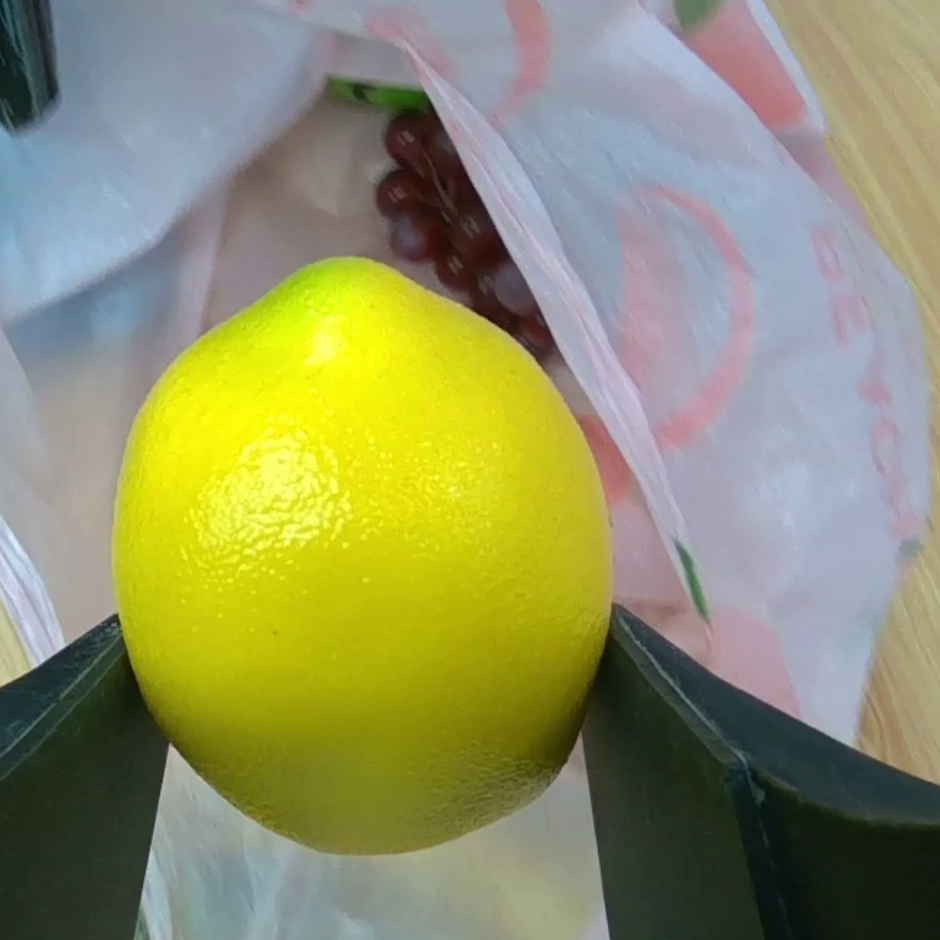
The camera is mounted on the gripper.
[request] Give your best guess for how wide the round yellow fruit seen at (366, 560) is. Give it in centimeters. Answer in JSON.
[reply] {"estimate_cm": 6.6}
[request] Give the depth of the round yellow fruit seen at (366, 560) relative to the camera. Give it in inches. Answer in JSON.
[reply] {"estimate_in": 4.1}
